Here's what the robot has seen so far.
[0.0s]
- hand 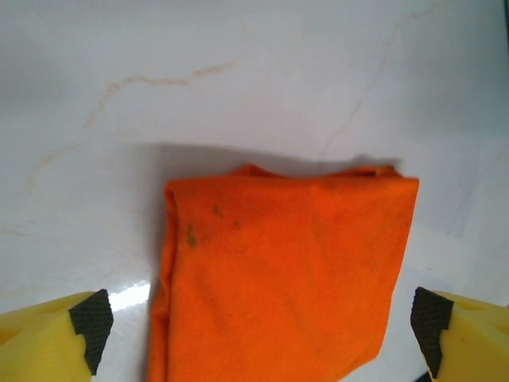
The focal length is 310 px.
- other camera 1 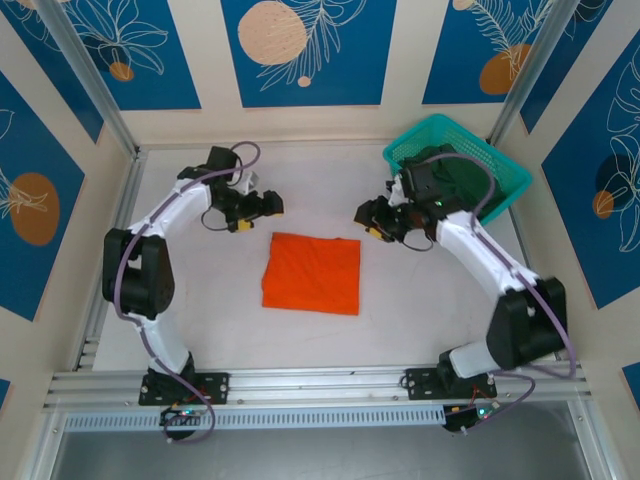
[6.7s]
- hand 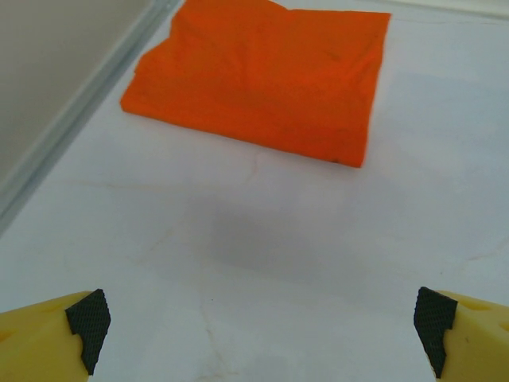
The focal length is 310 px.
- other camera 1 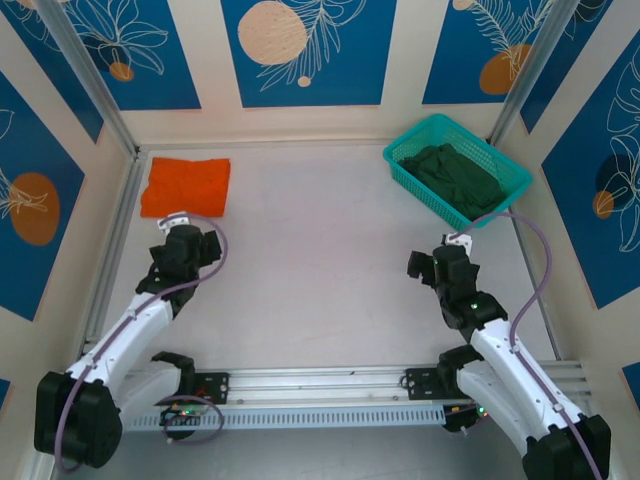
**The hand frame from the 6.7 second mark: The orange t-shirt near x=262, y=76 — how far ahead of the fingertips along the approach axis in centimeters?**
26.7 cm

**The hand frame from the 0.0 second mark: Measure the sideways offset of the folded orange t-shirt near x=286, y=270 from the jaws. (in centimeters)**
2.0 cm to the right

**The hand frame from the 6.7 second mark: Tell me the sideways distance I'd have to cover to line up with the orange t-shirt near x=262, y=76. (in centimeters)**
0.5 cm to the right

